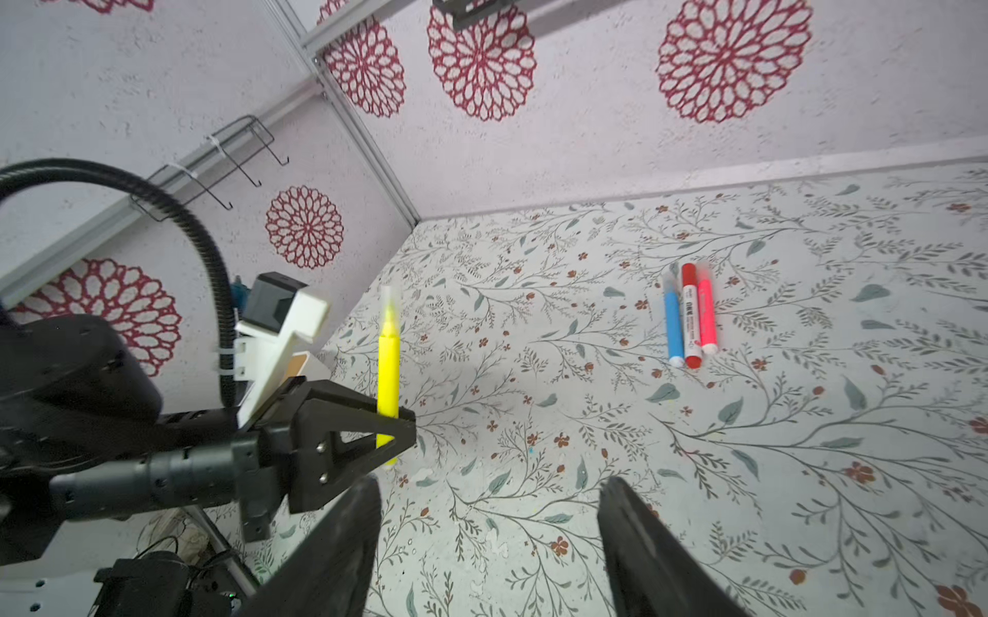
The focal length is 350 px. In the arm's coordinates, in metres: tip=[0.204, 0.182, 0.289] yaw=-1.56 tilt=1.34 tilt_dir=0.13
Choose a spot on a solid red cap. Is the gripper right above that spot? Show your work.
Solid red cap: at (688, 276)
Where the gripper would land: below the picture
Gap right in the picture ≈ 0.157 m
Gap up in the picture ≈ 0.309 m
Picture right, in the arm's axes = (cos(yaw), sin(yaw)) = (cos(-1.56), sin(-1.56)) = (0.011, -1.000)
Picture up, in the arm's axes = (-sin(yaw), cos(yaw)) = (1.000, 0.011)
Move = gap right · picture right + gap up · picture up = 0.157 · (0.011, -1.000) + 0.309 · (1.000, 0.011) = (0.311, -0.154) m
Target = tip + move = (0.204, 0.182) + (0.311, -0.154) = (0.515, 0.028) m
Length of the move = √(0.311² + (-0.154)²) = 0.347 m
Lined up (within 0.02 m)? 0.347 ≥ 0.02, so no
